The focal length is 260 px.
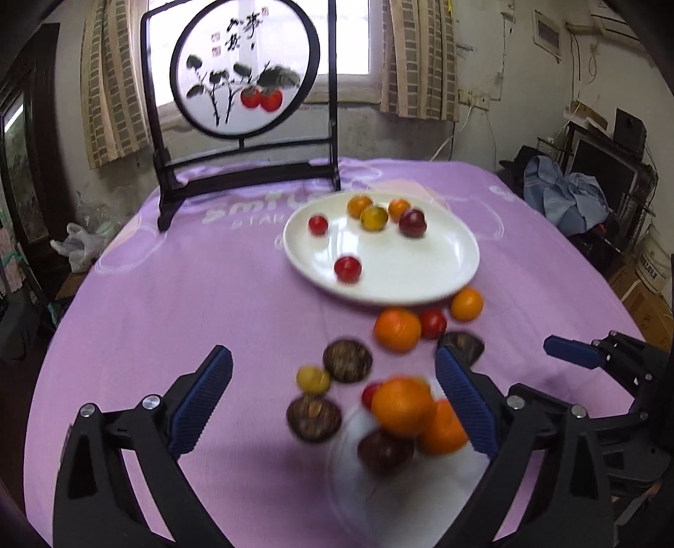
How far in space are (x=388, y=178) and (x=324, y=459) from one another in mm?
508

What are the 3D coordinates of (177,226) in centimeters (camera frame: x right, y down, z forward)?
(-28.8, -9.6, 41.3)

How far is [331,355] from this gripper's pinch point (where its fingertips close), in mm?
86

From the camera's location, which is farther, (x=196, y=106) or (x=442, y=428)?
(x=196, y=106)

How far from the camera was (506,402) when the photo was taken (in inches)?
2.47

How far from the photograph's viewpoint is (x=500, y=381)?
0.649 feet

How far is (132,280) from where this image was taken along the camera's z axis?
0.983ft

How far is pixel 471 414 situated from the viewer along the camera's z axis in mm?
73

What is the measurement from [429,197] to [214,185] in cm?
41.8

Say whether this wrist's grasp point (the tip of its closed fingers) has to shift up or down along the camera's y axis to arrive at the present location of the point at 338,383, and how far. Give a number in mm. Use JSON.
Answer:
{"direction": "down", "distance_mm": 56}

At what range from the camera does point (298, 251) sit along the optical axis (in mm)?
320

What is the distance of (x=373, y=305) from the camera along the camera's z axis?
10.79 inches

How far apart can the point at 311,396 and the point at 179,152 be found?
3.834 feet

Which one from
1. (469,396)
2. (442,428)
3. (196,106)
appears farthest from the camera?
(196,106)

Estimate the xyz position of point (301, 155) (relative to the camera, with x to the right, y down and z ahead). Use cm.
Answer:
(-13.8, -53.3, 103.6)

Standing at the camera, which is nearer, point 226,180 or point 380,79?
point 226,180

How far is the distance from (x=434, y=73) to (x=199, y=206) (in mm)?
937

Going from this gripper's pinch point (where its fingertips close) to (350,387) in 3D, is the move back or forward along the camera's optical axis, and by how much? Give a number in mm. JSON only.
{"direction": "forward", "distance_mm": 78}

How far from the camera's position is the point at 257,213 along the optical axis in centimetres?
41.2

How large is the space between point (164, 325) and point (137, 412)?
23.5 centimetres

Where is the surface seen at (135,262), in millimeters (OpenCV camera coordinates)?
(-320, -24, 330)

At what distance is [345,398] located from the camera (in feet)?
0.66

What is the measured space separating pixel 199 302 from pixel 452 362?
277 mm

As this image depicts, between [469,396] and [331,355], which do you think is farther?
[331,355]

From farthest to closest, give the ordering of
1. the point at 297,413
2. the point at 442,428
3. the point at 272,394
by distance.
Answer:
1. the point at 272,394
2. the point at 297,413
3. the point at 442,428

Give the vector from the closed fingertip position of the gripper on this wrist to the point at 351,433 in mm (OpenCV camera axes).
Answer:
(14, 87, 47)

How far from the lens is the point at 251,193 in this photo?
19.16 inches
